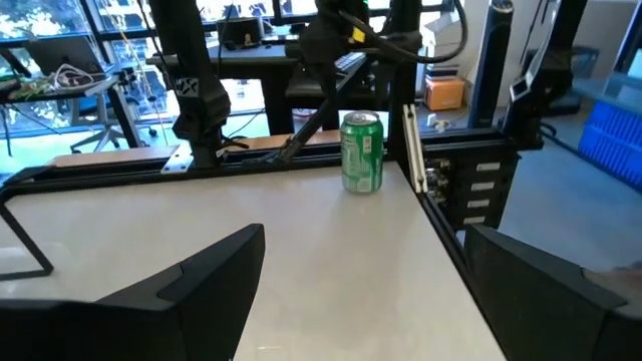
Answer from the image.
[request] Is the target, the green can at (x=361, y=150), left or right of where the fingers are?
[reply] right
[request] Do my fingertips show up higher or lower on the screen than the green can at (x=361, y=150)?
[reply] lower
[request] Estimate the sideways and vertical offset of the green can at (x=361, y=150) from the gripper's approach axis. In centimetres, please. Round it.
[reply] right: 4 centimetres, down: 6 centimetres
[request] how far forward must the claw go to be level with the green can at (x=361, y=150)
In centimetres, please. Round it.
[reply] around 37 centimetres
